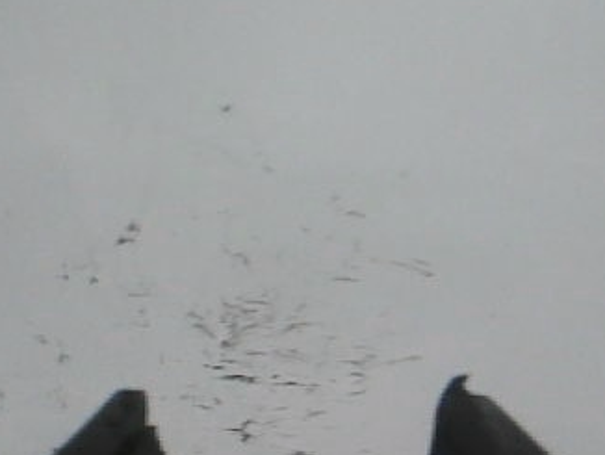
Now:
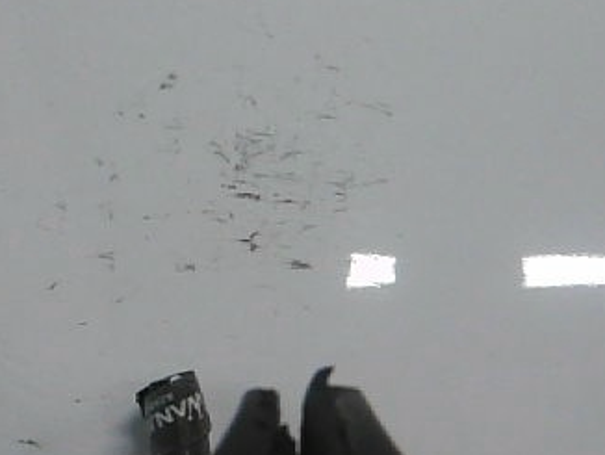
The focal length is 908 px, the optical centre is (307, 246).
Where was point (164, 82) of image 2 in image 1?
[122, 235]
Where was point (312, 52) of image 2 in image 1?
[326, 194]
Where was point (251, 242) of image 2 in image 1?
[243, 431]
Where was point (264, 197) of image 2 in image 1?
[260, 379]
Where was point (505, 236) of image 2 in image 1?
[564, 421]
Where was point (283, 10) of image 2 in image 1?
[284, 134]
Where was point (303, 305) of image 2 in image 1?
out of view
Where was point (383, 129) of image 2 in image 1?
[418, 294]
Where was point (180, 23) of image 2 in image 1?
[139, 154]
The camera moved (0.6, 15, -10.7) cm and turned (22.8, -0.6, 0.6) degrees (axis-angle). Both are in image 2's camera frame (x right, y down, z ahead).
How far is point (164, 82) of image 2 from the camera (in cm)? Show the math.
Same point in image 1: (122, 235)
Lens distortion: small
Corrected for the turn = (122, 235) rotated by (-22.8, 0.6, -0.6) degrees = (120, 617)
Parallax in y = 617 − 82 = 535 px
Pixels from centre = 617 − 246 = 371 px
Depth = (focal length × move down − pixels from centre × move ahead) ÷ parallax = (908 × 15 − 371 × (-10.7)) ÷ 535 = (13620 − (-3969.7)) ÷ 535 = 17589.7 ÷ 535 = 32.9 cm
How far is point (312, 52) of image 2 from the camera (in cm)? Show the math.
Same point in image 1: (326, 194)
Lens distortion: small
Corrected for the turn = (326, 194) rotated by (-22.8, 0.6, -0.6) degrees = (338, 568)
Parallax in y = 568 − 52 = 516 px
Pixels from centre = 568 − 246 = 322 px
Depth = (focal length × move down − pixels from centre × move ahead) ÷ parallax = (908 × 15 − 322 × (-10.7)) ÷ 516 = (13620 − (-3445.4)) ÷ 516 = 17065.4 ÷ 516 = 33.1 cm
